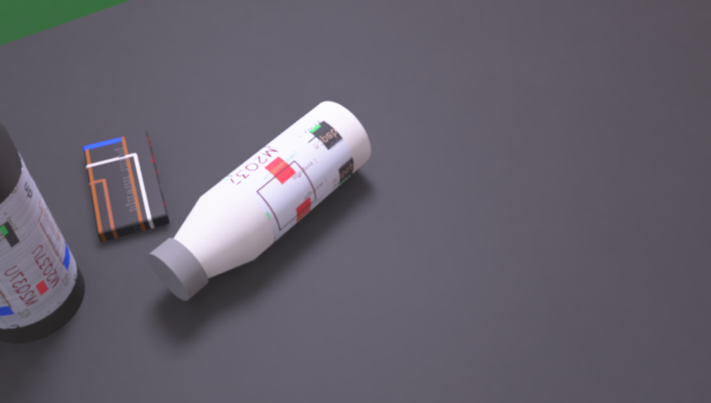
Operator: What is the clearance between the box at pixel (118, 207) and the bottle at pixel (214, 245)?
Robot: 2 centimetres
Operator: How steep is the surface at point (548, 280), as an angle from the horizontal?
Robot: 0 degrees
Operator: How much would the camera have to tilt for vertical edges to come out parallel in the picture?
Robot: 50 degrees
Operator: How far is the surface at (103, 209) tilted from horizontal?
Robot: 0 degrees
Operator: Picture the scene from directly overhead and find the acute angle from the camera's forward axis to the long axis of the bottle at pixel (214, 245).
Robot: 41 degrees
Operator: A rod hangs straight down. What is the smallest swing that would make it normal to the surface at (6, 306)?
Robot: 90 degrees
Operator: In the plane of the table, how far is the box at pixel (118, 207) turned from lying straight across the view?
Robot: 70 degrees
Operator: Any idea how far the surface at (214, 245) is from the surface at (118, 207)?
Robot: 8 centimetres
